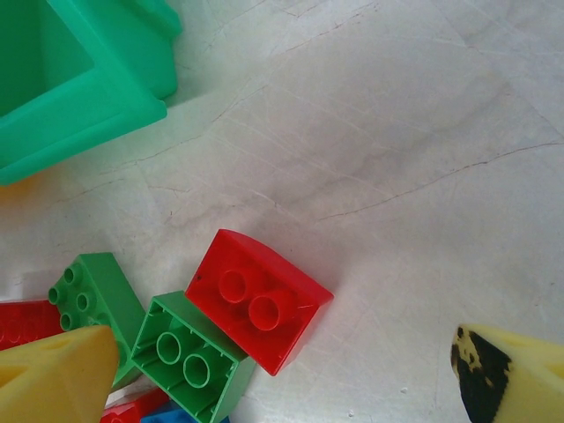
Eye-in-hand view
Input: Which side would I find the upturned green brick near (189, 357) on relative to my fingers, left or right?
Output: Left
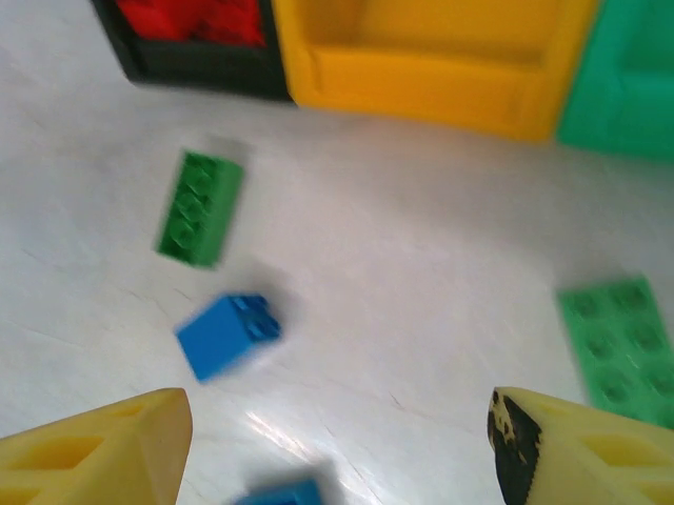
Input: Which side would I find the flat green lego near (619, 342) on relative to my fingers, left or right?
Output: Right
